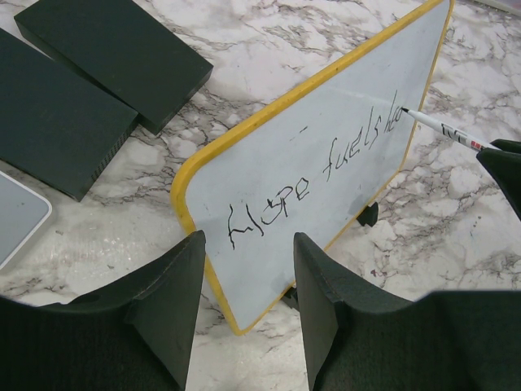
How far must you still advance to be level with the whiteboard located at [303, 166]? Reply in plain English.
Something like 77 mm.
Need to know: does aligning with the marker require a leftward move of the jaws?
nope
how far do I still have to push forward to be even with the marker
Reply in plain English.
Around 143 mm forward.
